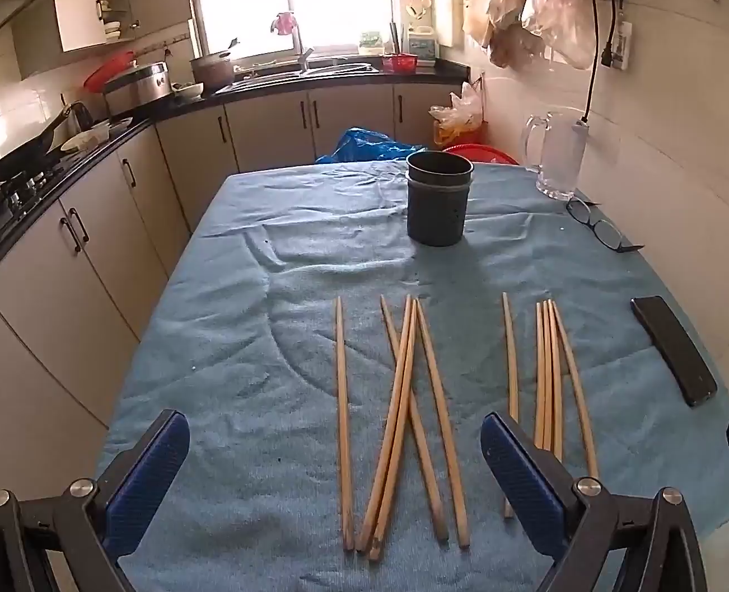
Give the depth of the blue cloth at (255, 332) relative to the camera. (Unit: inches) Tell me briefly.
Around 12.7 in.
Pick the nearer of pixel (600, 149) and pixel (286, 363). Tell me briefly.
Pixel (286, 363), it seems.
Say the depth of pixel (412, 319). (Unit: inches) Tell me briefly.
It's roughly 12.7 in from the lens.
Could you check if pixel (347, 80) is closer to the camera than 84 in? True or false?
True
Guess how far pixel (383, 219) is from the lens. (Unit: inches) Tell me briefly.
Looks like 18.7 in.
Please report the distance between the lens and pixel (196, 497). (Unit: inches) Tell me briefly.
Estimated at 7.9 in.
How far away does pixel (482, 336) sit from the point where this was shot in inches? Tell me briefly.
That's 12.6 in.
